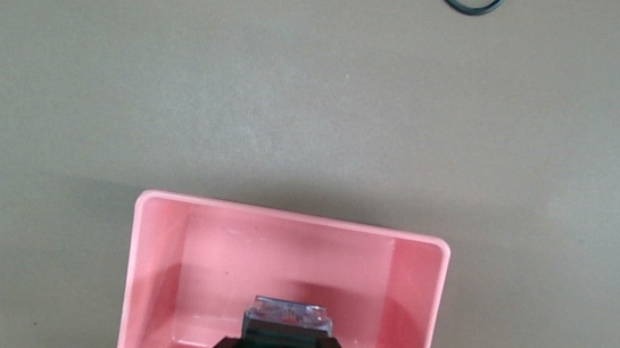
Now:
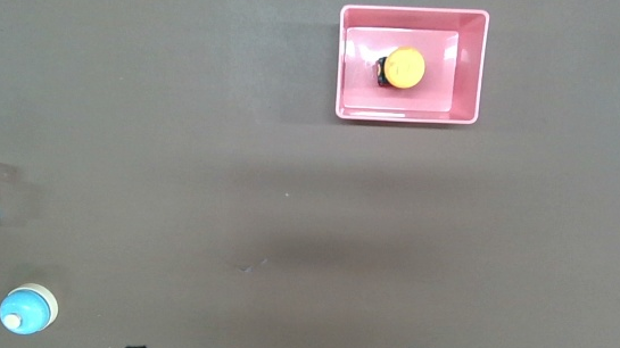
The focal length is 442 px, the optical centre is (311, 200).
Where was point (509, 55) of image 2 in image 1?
[481, 285]
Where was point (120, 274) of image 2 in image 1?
out of view
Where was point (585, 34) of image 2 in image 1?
[611, 267]
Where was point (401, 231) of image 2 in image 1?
out of view
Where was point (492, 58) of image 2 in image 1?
[451, 287]
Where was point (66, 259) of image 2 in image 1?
out of view
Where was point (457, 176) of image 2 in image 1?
out of view
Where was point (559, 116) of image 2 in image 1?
out of view
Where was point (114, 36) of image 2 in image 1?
out of view
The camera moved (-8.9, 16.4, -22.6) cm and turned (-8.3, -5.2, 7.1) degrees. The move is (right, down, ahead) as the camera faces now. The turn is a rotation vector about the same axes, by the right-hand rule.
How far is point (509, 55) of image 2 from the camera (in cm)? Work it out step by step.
Same point in image 1: (481, 285)
Lens distortion: small
Without the rotation = (481, 285) rotated by (8.3, 5.2, -7.1) degrees = (532, 198)
Disparity in y = 198 - 55 = 143 px
Pixels from centre = 198 - 200 = -2 px
Depth = (focal length · move down - pixels from centre · move ahead) / disparity = (442 · 16.4 - (-2) · (-22.6)) / 143 = (7248.8 - 45.2) / 143 = 7203.6 / 143 = 50.4 cm
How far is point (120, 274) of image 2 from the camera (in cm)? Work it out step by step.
Same point in image 1: out of view, so can't triangulate
Depth ≈ 57.2 cm
